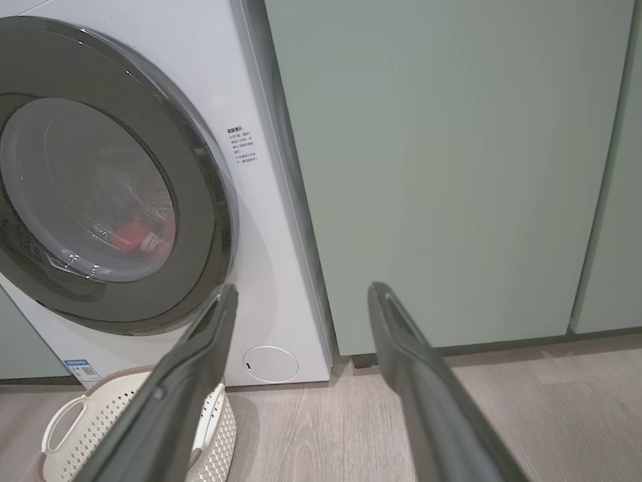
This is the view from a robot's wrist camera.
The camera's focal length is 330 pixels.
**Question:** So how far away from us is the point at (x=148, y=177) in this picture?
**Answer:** 52.6 cm

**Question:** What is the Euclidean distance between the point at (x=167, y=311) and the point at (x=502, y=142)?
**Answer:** 59.5 cm

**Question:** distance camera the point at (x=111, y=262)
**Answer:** 63.1 cm

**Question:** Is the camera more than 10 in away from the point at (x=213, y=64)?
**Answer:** Yes

